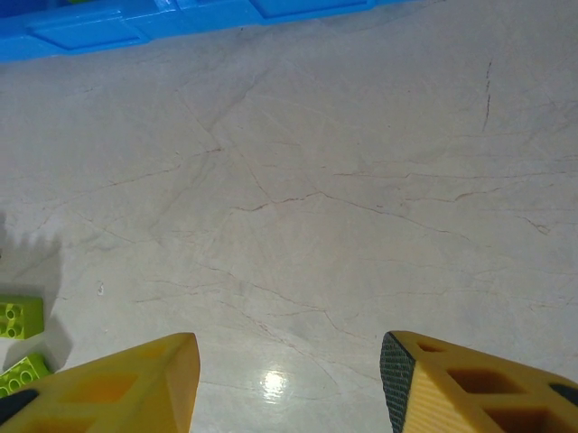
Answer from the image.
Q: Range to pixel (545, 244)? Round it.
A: It's roughly 22 centimetres from the lens.
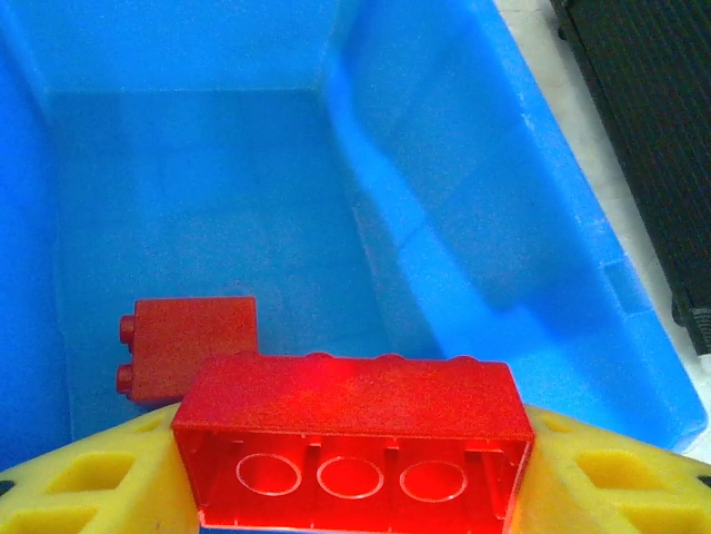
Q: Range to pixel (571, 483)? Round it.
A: It's roughly 6 centimetres from the lens.
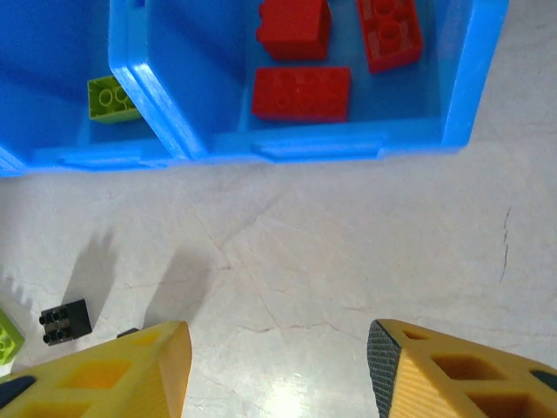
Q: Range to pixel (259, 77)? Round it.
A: It's roughly 23 centimetres from the lens.
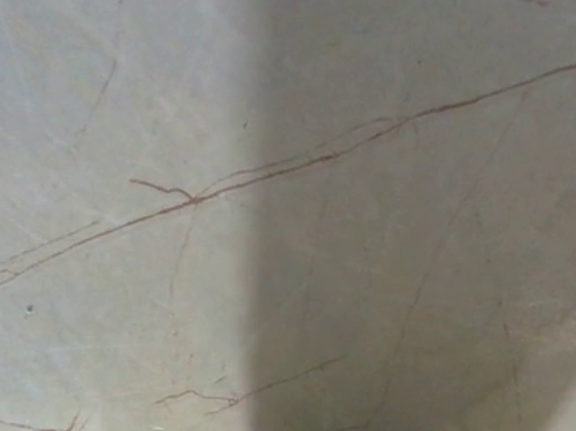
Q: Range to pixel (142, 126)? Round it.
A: It's roughly 8 centimetres from the lens.
